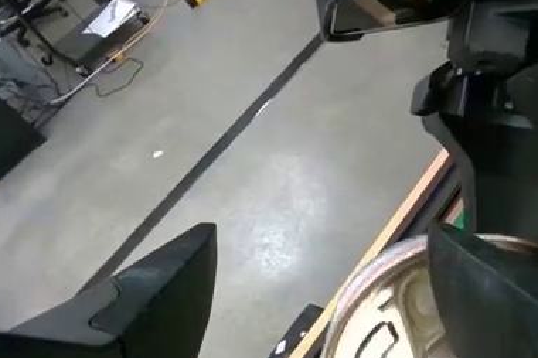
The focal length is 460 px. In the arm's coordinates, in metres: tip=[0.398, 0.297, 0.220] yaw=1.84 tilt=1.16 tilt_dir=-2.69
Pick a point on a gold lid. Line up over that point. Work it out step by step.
Gold lid: at (394, 341)
Going straight down, the gripper lands at: (394, 353)
Offset right in the picture ≈ 0.001 m
Offset up in the picture ≈ 0.004 m
Picture right, in the arm's axes = (cos(yaw), sin(yaw)) = (cos(1.84), sin(1.84)) = (-0.266, 0.964)
Picture up, in the arm's axes = (-sin(yaw), cos(yaw)) = (-0.964, -0.266)
Move = offset right · picture right + offset up · picture up = 0.001 · (-0.266, 0.964) + 0.004 · (-0.964, -0.266) = (-0.004, 0.000) m
Target = tip + move = (0.398, 0.297) + (-0.004, 0.000) = (0.394, 0.297) m
Length of the move = √((-0.004)² + 0.000²) = 0.004 m
Already lined up (within 0.02 m)? 0.004 < 0.02, so yes
